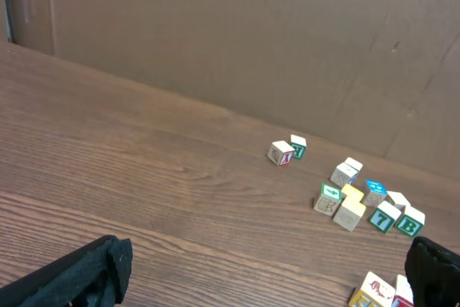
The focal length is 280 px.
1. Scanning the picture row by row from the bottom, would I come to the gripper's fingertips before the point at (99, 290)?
No.
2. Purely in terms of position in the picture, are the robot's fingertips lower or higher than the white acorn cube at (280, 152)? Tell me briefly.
The robot's fingertips are lower in the picture.
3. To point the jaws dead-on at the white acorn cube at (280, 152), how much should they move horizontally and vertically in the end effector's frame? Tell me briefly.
Shift 0.038 metres right and 0.130 metres down.
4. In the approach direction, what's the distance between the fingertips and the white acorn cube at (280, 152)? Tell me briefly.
Around 0.350 metres to go.
